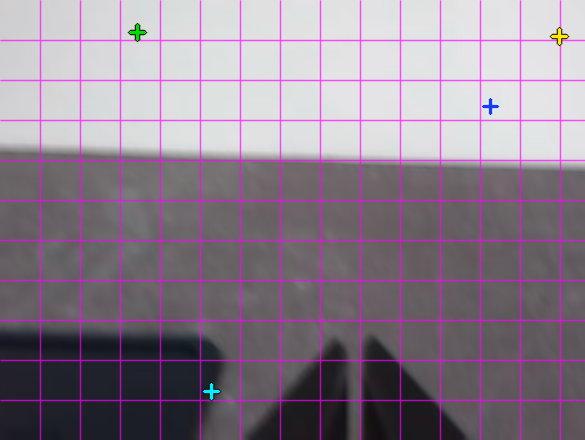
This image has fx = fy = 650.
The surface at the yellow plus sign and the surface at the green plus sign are 0.44 meters apart.
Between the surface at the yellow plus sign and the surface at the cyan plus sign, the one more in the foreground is the surface at the cyan plus sign.
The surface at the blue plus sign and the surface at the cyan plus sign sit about 0.45 meters from each other.
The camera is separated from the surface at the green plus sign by 0.70 meters.
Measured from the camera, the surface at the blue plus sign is 0.69 meters away.
